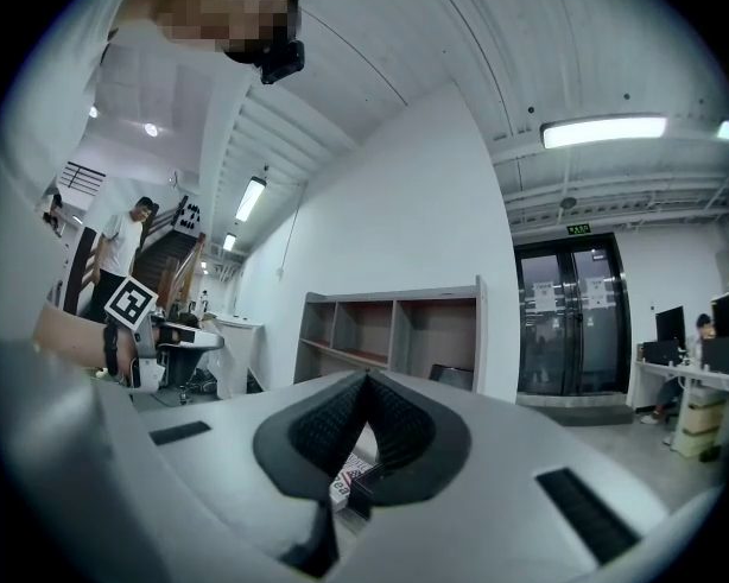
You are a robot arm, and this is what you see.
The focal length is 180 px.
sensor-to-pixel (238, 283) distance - 4.1 meters
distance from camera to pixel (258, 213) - 3.0 meters
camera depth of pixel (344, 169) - 1.4 meters
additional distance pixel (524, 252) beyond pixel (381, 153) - 1.4 meters
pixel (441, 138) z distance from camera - 0.7 meters
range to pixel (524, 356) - 2.2 meters
